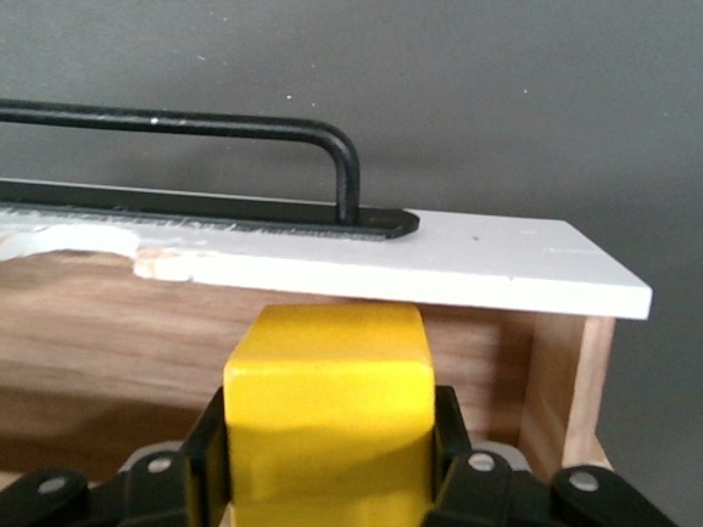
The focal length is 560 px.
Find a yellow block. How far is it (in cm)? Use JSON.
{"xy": [329, 382], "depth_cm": 12.9}
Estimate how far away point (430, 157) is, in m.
0.326
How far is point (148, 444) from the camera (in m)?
0.236
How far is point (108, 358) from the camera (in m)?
0.230
